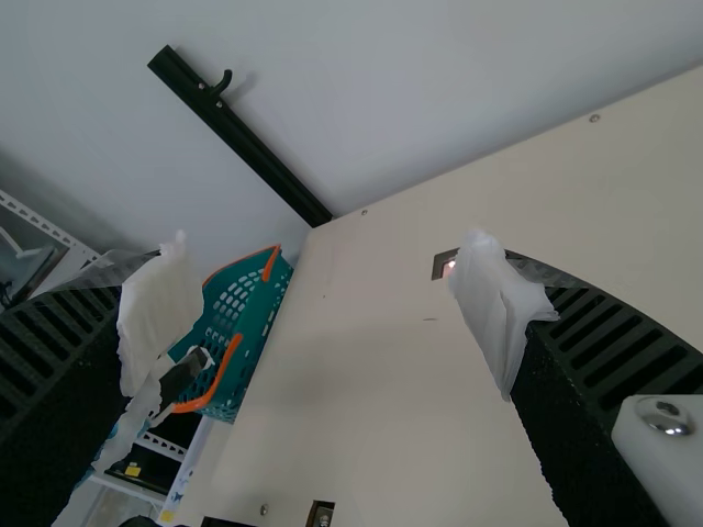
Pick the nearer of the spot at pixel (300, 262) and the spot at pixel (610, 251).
the spot at pixel (610, 251)
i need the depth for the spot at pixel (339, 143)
~858 millimetres
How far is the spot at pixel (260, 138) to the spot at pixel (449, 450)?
~699 millimetres
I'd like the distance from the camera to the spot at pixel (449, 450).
~468 millimetres
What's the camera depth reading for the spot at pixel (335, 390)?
~635 millimetres
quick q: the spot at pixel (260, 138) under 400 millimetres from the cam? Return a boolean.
false
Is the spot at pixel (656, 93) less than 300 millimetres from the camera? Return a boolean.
false
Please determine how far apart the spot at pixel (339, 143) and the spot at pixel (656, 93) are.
~520 millimetres
